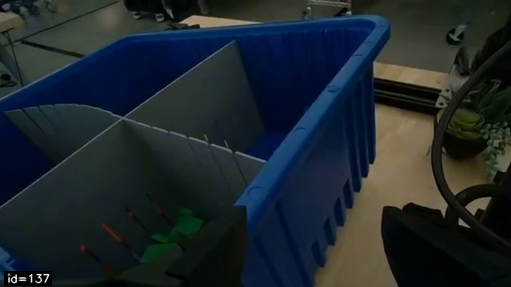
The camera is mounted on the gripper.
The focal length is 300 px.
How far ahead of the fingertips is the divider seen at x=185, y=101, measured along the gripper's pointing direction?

330 mm.

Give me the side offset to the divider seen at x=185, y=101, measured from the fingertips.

Left: 158 mm.

